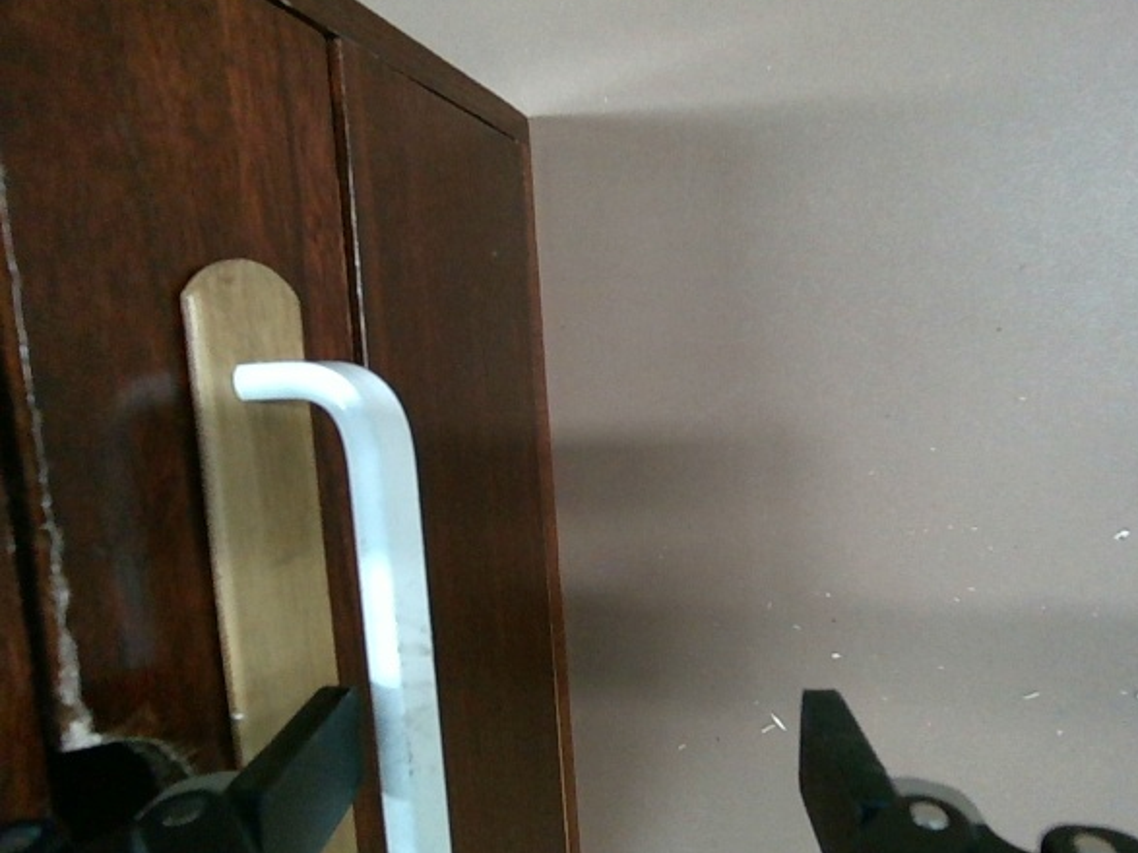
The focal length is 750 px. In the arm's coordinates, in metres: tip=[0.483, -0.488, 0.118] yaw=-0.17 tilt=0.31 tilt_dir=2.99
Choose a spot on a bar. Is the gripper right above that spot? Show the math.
Bar: at (398, 631)
Spot straight below the gripper: (703, 576)
Gap right in the picture ≈ -0.024 m
Gap up in the picture ≈ 0.029 m (as if seen from straight overhead; perspective puts the point's pixel below the landing spot)
Picture right, in the arm's axes = (cos(yaw), sin(yaw)) = (cos(-0.17), sin(-0.17)) = (0.986, -0.169)
Picture up, in the arm's axes = (-sin(yaw), cos(yaw)) = (0.169, 0.986)
Move = gap right * picture right + gap up * picture up = -0.024 * (0.986, -0.169) + 0.029 * (0.169, 0.986) = (-0.019, 0.033) m
Target = tip + move = (0.483, -0.488) + (-0.019, 0.033) = (0.464, -0.455) m
Distance to move = sqrt((-0.019)^2 + 0.033^2) = 0.038 m
Lined up (within 0.02 m)? 0.038 >= 0.02, so no
